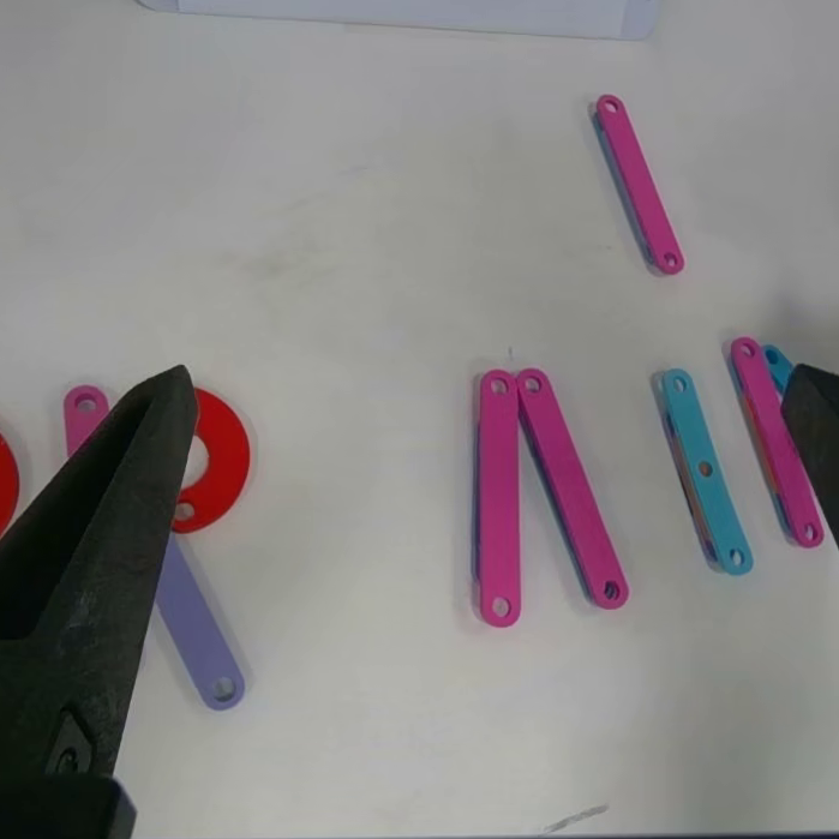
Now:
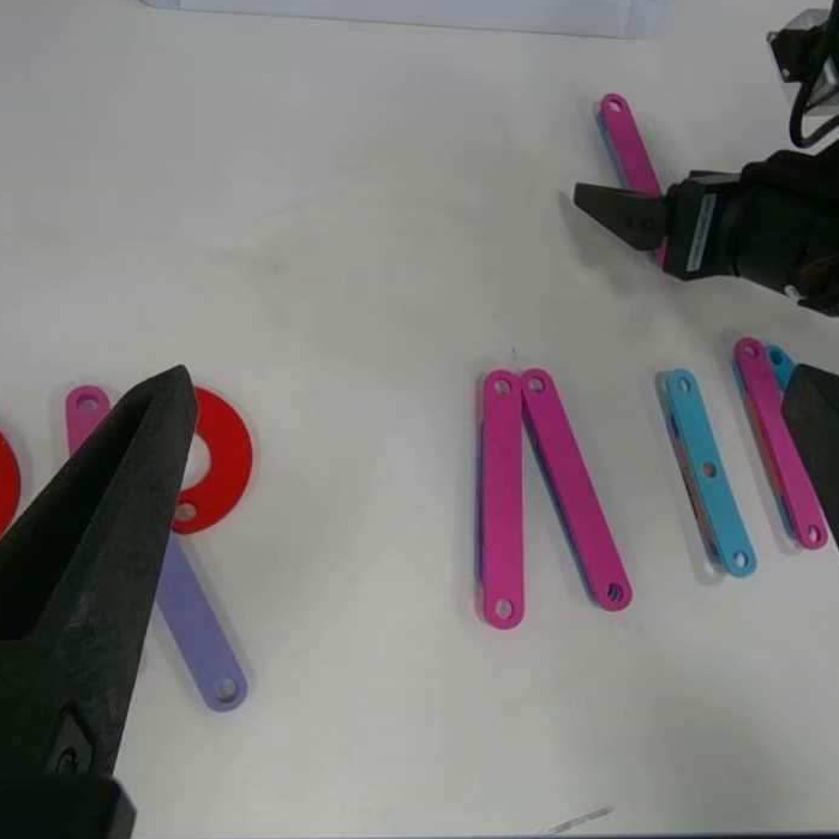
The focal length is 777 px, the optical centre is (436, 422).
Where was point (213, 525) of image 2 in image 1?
[210, 524]
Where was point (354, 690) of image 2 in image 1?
[351, 688]
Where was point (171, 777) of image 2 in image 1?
[170, 776]
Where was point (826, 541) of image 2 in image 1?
[823, 540]
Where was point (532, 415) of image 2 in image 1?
[528, 415]
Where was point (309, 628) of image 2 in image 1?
[306, 626]
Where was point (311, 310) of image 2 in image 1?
[308, 310]
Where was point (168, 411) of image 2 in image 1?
on the gripper
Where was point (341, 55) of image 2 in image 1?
[338, 57]
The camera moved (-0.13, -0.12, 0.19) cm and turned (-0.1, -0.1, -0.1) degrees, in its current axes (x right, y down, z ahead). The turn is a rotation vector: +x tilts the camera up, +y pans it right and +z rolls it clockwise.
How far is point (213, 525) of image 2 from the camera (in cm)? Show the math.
In image 1: (210, 524)
Lens distortion: small
Corrected for the turn = (210, 524) rotated by (0.1, 0.1, 0.1) degrees = (211, 522)
Disparity in y = 522 - 525 = -3 px, too small to triangulate
Depth ≈ 33.8 cm
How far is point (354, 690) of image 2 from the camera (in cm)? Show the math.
In image 1: (351, 688)
Lens distortion: small
Corrected for the turn = (351, 688) rotated by (0.1, 0.1, 0.1) degrees = (352, 686)
Disparity in y = 686 - 690 = -4 px, too small to triangulate
Depth ≈ 33.5 cm
